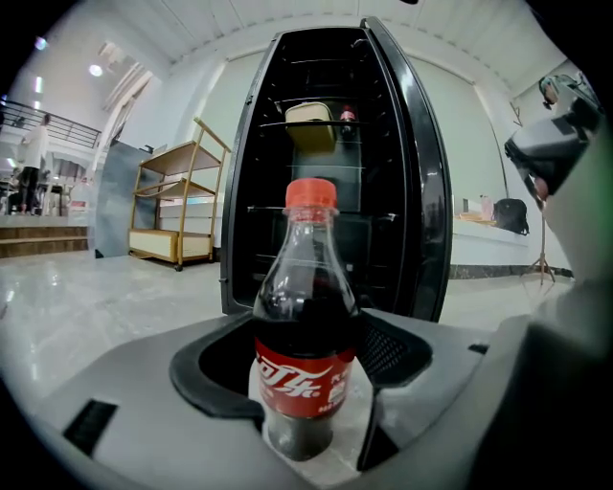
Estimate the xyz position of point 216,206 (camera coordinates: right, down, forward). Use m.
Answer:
(-0.588, -0.251, 0.864)

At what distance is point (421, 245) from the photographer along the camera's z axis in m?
0.20

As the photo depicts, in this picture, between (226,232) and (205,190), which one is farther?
(205,190)

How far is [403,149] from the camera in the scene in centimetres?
21.4

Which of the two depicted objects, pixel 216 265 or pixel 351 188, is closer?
pixel 351 188

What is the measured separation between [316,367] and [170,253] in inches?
34.07

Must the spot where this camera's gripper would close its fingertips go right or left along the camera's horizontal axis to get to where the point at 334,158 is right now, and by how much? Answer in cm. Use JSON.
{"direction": "right", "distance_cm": 11.2}

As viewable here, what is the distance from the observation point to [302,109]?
0.27 metres

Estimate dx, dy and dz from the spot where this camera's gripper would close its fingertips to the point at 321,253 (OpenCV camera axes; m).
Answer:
(0.003, -0.047, -0.011)

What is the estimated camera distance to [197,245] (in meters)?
0.75

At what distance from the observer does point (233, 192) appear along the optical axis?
0.894 ft

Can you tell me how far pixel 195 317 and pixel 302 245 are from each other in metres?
0.37

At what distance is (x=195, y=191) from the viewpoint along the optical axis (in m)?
0.75

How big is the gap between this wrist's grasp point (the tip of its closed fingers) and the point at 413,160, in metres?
0.29

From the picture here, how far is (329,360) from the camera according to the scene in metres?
0.09

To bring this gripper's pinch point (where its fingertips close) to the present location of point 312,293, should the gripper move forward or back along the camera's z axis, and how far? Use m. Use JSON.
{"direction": "back", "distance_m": 0.021}

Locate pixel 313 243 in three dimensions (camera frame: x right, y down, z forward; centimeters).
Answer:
(0.6, 0.0, 9.9)

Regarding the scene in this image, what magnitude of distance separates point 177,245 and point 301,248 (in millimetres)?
835

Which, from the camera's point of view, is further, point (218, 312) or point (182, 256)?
point (182, 256)

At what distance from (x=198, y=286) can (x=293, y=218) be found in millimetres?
576

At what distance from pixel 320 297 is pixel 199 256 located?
3.100ft

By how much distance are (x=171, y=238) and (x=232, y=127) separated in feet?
3.72

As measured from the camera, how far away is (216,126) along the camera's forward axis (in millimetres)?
1052

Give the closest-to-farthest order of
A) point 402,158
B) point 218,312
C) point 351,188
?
point 402,158
point 218,312
point 351,188

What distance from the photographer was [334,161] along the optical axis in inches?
21.00

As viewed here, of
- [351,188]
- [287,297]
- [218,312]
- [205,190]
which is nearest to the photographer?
[287,297]

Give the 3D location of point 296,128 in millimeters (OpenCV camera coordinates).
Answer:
(-22, -283, 300)
